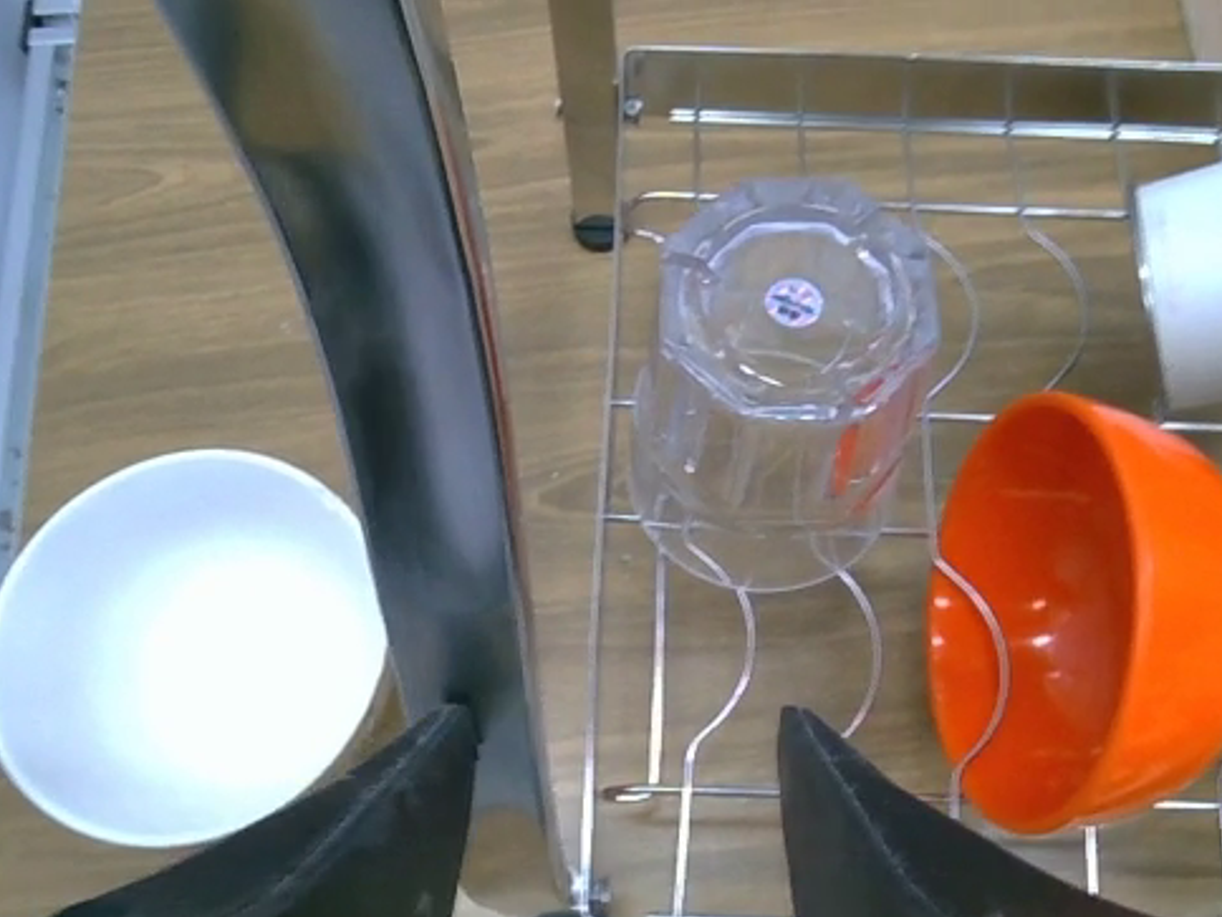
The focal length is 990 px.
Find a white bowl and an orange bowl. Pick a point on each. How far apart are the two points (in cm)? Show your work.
White bowl: at (185, 647), depth ~ 32.3 cm
Orange bowl: at (1071, 564), depth ~ 29.3 cm
Difference in the image plane ~ 28.0 cm
Depth difference = 32.3 - 29.3 = 3.0 cm
Distance = sqrt(difference in the image plane**2 + depth difference**2) = sqrt(28.0**2 + 3.0**2) = 28.2 cm
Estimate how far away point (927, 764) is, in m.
0.334
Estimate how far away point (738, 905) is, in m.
0.320
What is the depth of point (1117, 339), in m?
0.382
